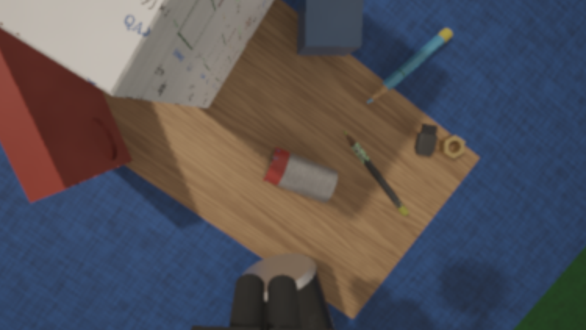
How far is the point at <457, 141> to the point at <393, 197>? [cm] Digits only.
8.1
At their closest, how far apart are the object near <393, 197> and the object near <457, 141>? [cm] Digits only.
5.9
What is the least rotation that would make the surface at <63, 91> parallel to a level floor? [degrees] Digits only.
90
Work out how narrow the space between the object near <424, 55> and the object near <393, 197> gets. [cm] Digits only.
3.3
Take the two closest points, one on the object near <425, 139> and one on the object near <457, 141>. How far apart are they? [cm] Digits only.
0.6
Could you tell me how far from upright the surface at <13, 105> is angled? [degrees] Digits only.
90
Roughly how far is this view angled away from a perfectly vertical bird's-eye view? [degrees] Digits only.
11
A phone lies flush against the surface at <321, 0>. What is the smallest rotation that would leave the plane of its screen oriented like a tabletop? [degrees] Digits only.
0
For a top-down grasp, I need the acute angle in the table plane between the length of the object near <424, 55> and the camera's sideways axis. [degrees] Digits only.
41
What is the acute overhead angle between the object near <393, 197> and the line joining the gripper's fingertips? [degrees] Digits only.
50
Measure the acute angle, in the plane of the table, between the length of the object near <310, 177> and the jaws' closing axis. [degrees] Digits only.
20
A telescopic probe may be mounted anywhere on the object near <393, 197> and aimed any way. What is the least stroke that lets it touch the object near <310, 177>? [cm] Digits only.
2.7
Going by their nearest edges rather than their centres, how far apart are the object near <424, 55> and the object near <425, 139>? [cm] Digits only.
4.6
